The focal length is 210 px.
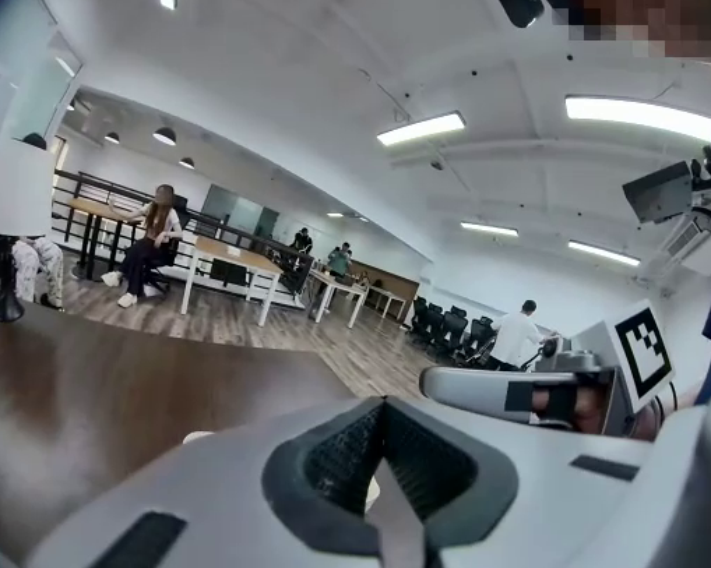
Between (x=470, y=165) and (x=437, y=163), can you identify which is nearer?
(x=437, y=163)

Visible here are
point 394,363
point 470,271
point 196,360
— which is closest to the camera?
point 196,360

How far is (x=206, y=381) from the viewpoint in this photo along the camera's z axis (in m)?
0.404

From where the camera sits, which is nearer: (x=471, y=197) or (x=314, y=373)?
(x=314, y=373)

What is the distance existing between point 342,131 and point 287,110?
38.88 inches

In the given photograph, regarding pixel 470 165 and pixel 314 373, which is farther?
pixel 470 165

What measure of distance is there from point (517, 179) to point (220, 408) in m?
4.022

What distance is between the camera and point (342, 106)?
106.52 inches

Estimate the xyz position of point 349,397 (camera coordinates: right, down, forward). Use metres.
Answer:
(-0.022, 0.323, 0.556)

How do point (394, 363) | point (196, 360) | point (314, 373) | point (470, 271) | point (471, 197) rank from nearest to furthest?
1. point (196, 360)
2. point (314, 373)
3. point (394, 363)
4. point (471, 197)
5. point (470, 271)

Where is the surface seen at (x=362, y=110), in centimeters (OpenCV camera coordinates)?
(3.7, -258.8, 267.5)

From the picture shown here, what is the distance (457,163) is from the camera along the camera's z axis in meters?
3.037

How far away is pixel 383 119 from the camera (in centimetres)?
271.0

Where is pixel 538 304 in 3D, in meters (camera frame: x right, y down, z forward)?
(3.899, 0.409, 3.516)

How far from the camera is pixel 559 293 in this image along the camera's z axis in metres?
3.229

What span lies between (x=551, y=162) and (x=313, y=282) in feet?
17.005

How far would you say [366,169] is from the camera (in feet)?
12.239

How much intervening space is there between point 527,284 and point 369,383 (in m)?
4.168

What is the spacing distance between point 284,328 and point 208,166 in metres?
5.342

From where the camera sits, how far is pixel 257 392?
0.446 meters

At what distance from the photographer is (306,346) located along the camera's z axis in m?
2.431

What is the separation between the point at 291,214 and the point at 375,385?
226.08 inches

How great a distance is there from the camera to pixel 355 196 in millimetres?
3763
